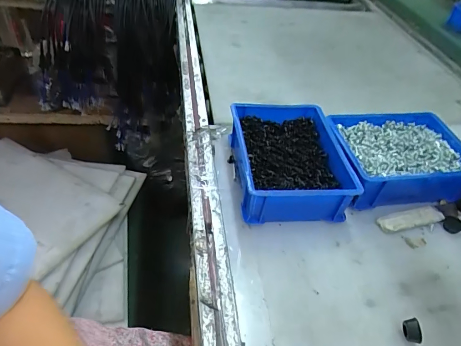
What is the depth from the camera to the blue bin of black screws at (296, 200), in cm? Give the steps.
Edges: (235, 172), (355, 172)
Actual size across the line of sight ~ 17.4 cm
Size in pixels = 355 - 235 = 120 px
Focal length ~ 350 px
Depth = focal length * actual size / size in pixels = 350 * 17.4 / 120 = 50.7 cm
